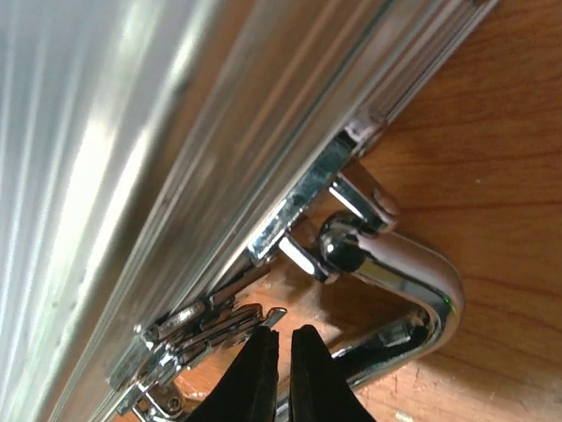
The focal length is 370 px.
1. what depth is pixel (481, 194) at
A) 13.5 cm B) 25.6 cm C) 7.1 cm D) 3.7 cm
C
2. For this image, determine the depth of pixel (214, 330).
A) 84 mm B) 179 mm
A
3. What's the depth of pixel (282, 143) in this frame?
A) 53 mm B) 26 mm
A
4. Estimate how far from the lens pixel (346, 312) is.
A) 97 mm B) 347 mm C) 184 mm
A
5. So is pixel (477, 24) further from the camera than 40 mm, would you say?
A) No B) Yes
B
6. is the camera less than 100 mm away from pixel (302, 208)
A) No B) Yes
B
